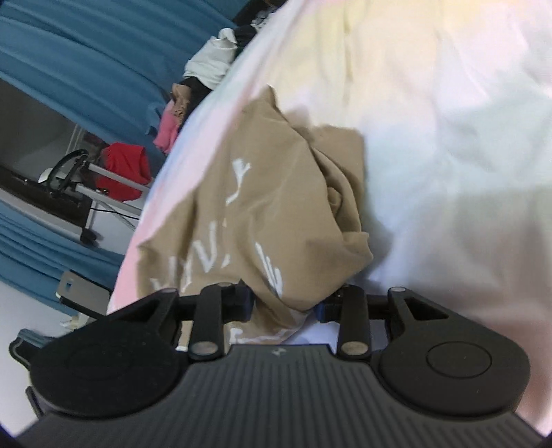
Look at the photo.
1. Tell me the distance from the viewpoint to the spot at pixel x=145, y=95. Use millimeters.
Approximately 1213 millimeters.
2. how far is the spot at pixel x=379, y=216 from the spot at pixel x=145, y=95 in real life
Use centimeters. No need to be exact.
Approximately 153 centimeters.
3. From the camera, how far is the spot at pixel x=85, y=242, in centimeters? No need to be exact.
Approximately 142 centimeters.
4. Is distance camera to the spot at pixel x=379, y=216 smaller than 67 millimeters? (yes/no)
No.
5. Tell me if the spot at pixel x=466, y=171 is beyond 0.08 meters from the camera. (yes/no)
Yes.
